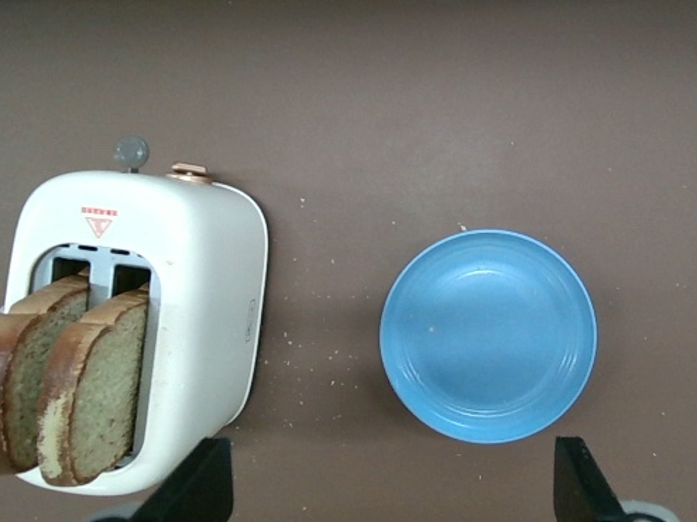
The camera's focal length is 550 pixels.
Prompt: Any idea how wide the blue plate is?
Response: The blue plate: about 0.198 meters.

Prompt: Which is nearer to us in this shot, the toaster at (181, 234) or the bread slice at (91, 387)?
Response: The bread slice is the nearer one.

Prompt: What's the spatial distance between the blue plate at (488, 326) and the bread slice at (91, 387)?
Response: roughly 0.325 meters

